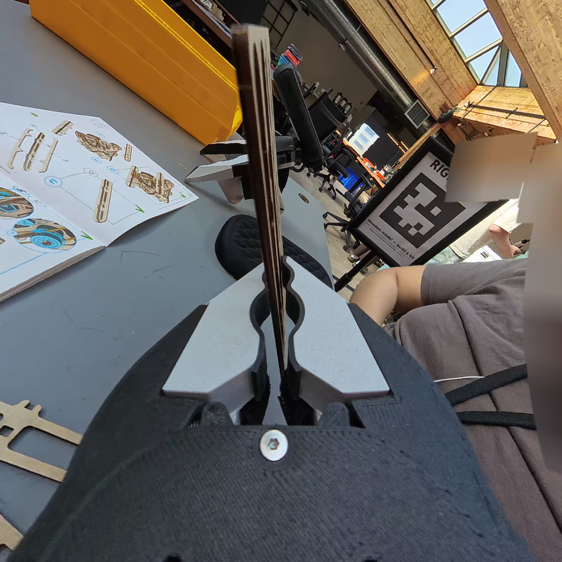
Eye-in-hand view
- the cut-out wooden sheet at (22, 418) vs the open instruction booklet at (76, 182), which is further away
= open instruction booklet
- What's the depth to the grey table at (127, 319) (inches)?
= 6.5
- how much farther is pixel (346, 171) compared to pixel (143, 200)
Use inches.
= 169.2
